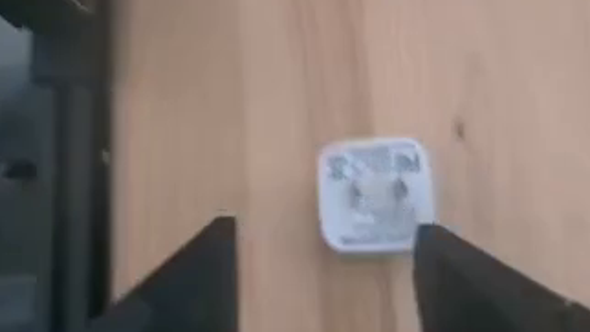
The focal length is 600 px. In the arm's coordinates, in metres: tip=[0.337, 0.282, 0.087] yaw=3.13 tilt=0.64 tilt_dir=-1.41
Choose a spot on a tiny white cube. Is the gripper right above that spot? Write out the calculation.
Tiny white cube: pixel (376, 193)
Where the gripper would land: (350, 289)
Gap right in the picture ≈ 0.009 m
Gap up in the picture ≈ 0.024 m
Picture right, in the arm's axes = (cos(yaw), sin(yaw)) = (cos(3.13), sin(3.13)) = (-1.000, 0.012)
Picture up, in the arm's axes = (-sin(yaw), cos(yaw)) = (-0.012, -1.000)
Move = gap right · picture right + gap up · picture up = 0.009 · (-1.000, 0.012) + 0.024 · (-0.012, -1.000) = (-0.009, -0.024) m
Goal = tip + move = (0.337, 0.282) + (-0.009, -0.024) = (0.328, 0.258) m
Distance to move = √((-0.009)² + (-0.024)²) = 0.026 m
Lined up (within 0.02 m)? 0.026 ≥ 0.02, so no
